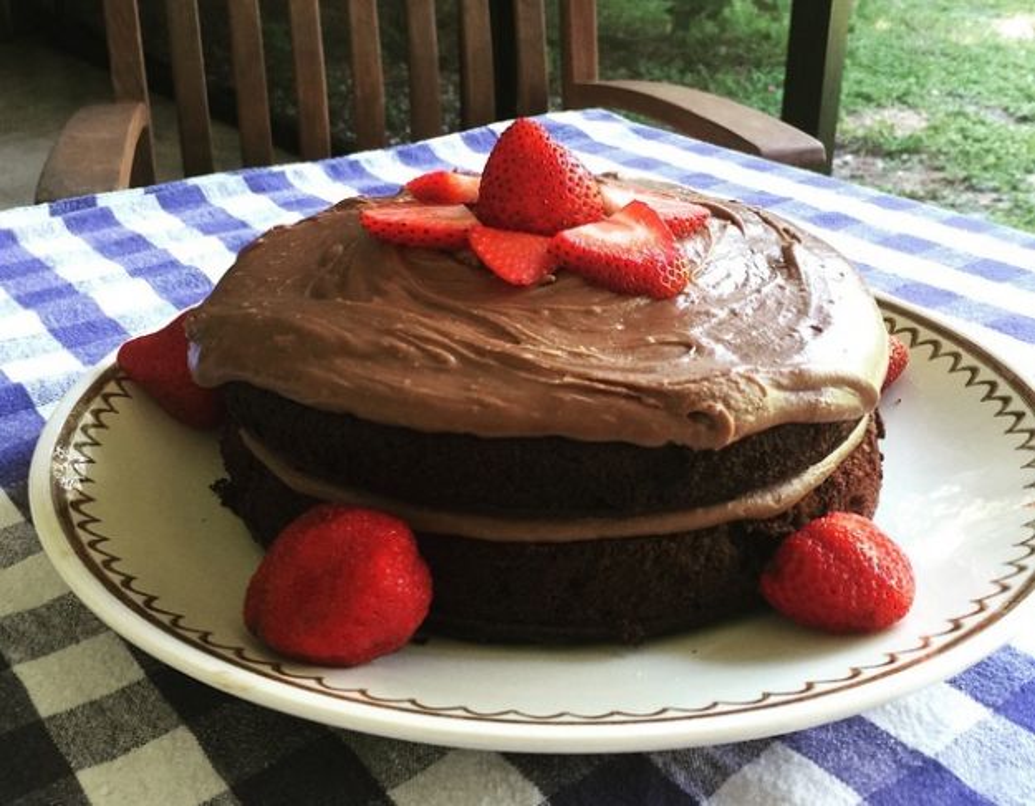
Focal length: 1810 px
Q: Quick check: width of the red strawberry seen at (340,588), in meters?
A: 0.042 meters
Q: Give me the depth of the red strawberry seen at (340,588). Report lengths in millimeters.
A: 468 millimeters, roughly.
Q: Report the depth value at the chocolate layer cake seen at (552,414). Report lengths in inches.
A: The camera is 19.0 inches from the chocolate layer cake seen at (552,414).
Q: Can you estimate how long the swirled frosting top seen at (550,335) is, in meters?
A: Maybe 0.199 meters.
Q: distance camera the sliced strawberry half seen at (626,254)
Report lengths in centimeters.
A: It's roughly 53.9 centimeters from the lens.
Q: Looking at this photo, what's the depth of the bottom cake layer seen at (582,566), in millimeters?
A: I'd estimate 504 millimeters.
